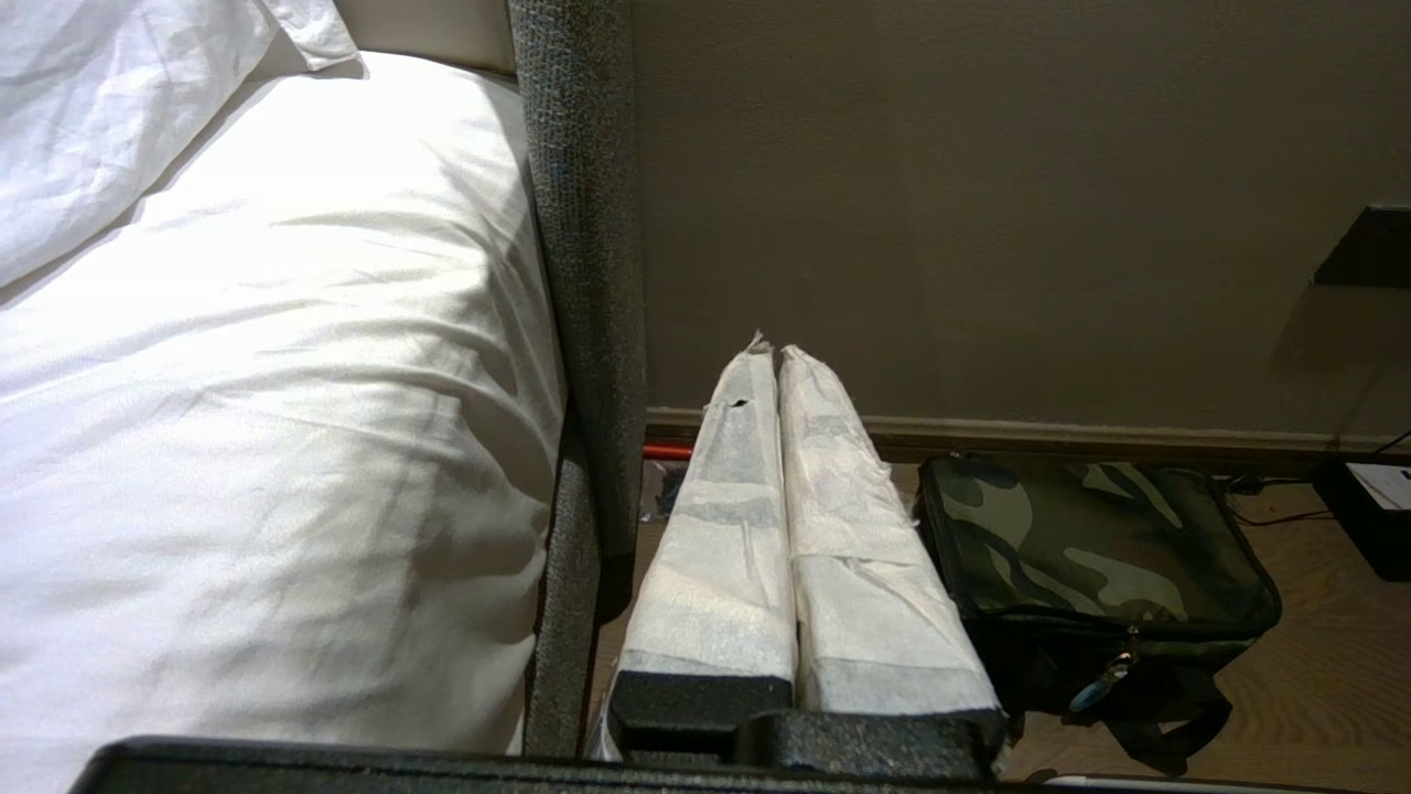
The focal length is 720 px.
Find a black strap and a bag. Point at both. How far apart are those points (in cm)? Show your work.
Black strap: at (1159, 748), depth ≈ 72.7 cm
Bag: at (1109, 586), depth ≈ 68.0 cm
Difference in the image plane ≈ 19.7 cm
Depth difference = 72.7 − 68.0 = 4.7 cm
Total distance = √(difference in the image plane² + depth difference²) = √(19.7² + 4.7²) = 20.3 cm
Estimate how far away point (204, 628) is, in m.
0.21
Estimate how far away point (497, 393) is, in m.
0.37
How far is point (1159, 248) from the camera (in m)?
0.76
